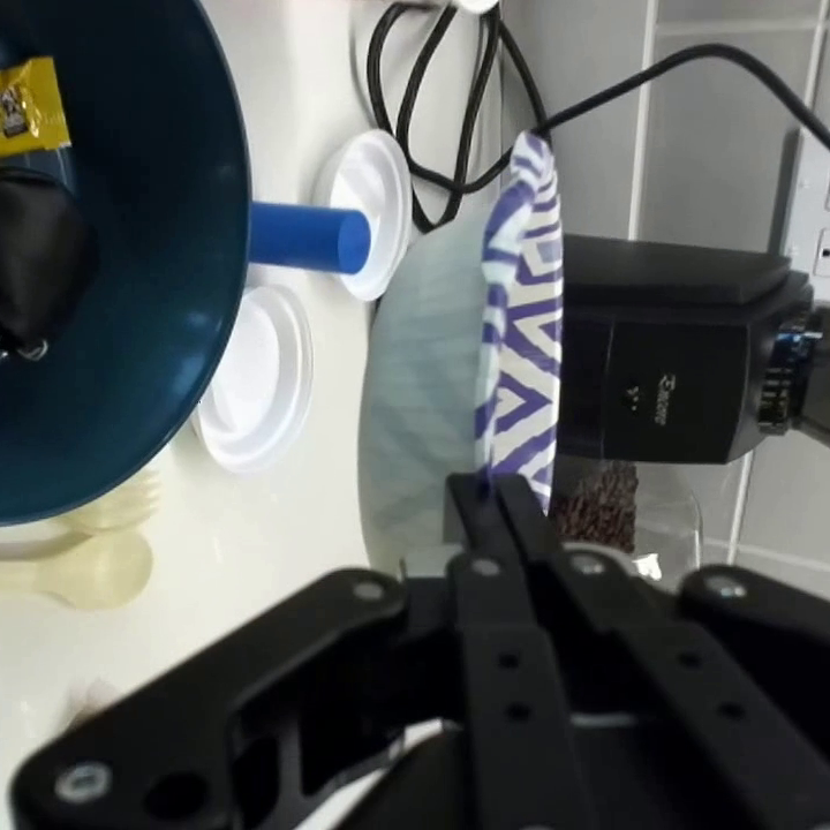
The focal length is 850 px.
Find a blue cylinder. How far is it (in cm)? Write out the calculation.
Pixel: (301, 238)
Edges: (306, 269), (312, 207)
Size in pixels = √((312 - 306)² + (269 - 207)²) = 62 px
Real size ≈ 2.7 cm
Distance from the camera = focal length · real size / size in pixels = 850 · 2.7 / 62 = 37.0 cm
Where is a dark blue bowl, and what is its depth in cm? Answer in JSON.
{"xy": [161, 369], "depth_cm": 29.9}
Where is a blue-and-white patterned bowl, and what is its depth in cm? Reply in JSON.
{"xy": [425, 404], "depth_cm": 17.3}
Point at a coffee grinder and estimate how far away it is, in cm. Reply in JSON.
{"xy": [670, 357], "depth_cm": 45.5}
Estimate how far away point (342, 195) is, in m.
0.463
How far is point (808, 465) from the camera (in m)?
0.652
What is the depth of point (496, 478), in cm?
16.0
